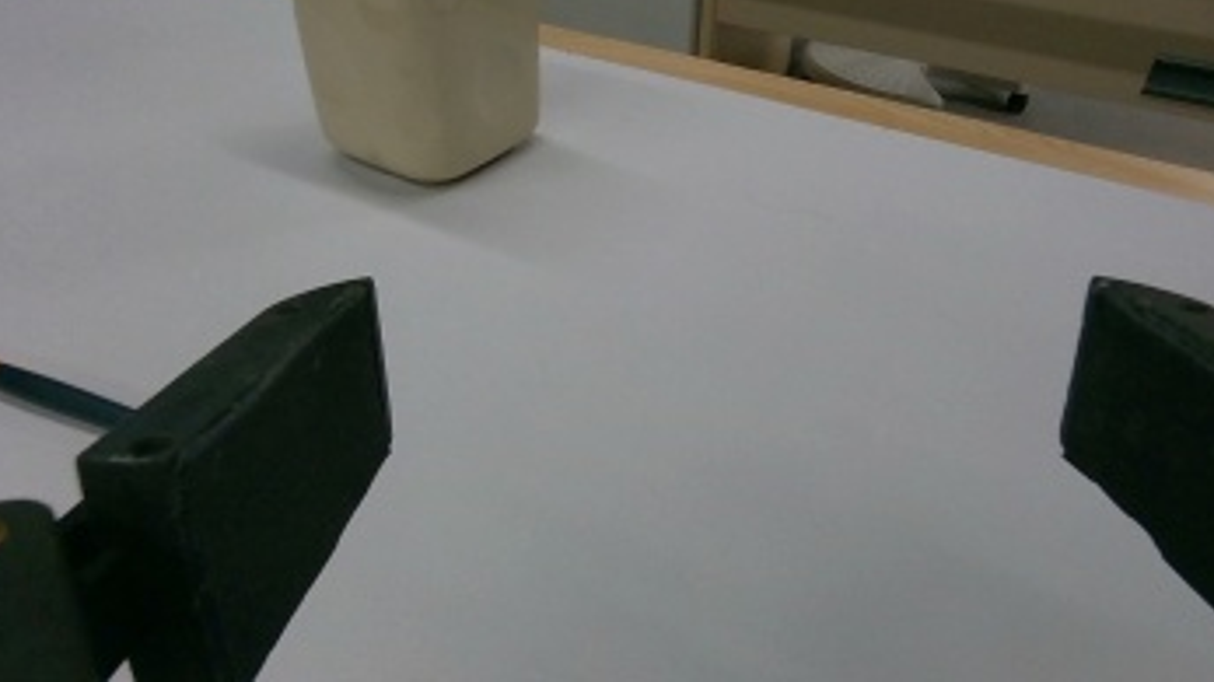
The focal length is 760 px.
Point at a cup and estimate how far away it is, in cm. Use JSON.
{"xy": [411, 26], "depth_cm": 27.9}
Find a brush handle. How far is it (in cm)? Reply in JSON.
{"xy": [15, 375], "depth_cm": 21.1}
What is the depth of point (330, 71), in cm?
31.1
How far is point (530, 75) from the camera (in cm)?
33.8
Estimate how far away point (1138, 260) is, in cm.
30.4
